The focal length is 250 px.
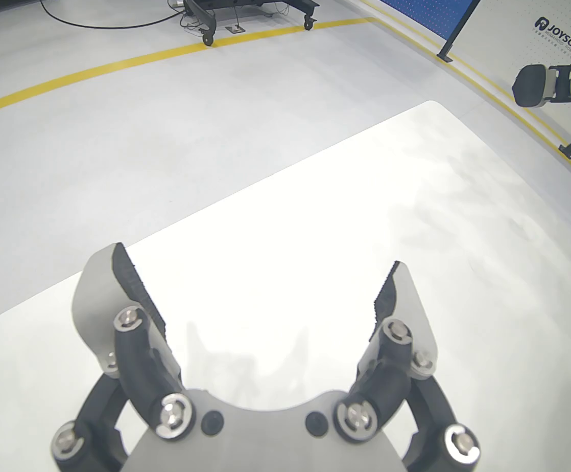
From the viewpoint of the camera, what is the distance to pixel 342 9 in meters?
2.542

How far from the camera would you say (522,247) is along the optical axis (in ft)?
1.469

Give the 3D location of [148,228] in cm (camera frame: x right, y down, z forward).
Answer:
(-54.0, -3.2, 92.8)

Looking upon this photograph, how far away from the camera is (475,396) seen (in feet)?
0.956

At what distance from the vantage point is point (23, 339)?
0.635 ft

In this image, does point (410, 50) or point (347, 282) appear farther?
point (410, 50)

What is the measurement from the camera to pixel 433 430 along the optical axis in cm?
7.0

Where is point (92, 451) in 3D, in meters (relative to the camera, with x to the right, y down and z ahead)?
(-0.052, 0.059, 0.055)

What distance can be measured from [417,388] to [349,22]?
3.145m

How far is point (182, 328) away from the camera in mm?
240

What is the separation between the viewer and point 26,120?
1033 millimetres

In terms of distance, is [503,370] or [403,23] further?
[403,23]

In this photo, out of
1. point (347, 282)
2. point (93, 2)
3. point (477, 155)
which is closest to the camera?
point (347, 282)

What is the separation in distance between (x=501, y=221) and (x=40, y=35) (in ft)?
8.312

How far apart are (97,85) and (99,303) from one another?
1.724 m

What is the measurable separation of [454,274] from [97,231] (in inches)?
43.06

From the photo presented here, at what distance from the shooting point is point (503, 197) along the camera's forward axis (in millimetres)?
504

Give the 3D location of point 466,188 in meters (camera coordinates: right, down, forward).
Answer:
(0.345, -0.091, 0.483)

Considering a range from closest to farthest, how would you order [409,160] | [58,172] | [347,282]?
[347,282], [409,160], [58,172]

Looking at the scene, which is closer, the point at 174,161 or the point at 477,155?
the point at 477,155

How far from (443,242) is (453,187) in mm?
139

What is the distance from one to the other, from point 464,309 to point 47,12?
287.5 centimetres

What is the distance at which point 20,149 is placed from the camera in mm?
954
